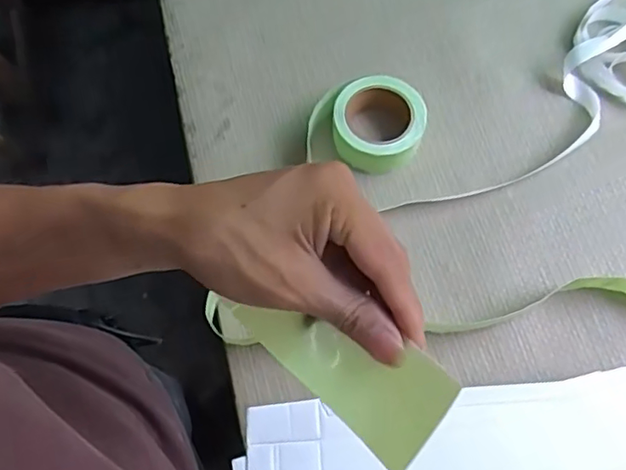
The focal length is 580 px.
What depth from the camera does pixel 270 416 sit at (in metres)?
0.483

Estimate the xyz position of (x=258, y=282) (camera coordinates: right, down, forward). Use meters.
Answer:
(-0.023, 0.020, 0.250)

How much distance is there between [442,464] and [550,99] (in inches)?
19.90

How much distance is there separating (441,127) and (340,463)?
45.9 cm

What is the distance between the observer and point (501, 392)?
496 millimetres

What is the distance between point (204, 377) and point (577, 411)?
0.936 metres

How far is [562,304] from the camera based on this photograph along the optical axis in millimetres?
669

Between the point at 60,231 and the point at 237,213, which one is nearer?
the point at 237,213

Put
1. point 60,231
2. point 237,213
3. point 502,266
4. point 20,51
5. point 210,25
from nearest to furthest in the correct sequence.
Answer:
point 237,213, point 60,231, point 502,266, point 210,25, point 20,51

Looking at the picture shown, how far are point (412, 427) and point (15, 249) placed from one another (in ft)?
0.696

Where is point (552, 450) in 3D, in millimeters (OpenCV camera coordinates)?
(191, 172, 462)

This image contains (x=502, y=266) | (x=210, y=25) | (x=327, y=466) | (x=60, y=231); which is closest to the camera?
(x=60, y=231)

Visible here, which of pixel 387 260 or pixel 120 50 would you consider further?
pixel 120 50

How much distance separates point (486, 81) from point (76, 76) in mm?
1163

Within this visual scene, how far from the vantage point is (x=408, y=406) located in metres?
0.252

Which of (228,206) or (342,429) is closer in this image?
(228,206)

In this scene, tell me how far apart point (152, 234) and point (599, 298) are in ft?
1.913

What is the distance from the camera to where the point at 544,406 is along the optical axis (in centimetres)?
48.5

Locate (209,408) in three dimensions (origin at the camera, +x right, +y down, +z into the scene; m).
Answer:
(-0.222, 0.372, 1.245)

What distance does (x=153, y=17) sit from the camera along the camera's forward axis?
1.609m

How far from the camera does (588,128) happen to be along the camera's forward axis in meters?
0.726

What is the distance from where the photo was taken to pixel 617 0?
0.801 meters

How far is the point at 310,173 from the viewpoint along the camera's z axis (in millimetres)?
250
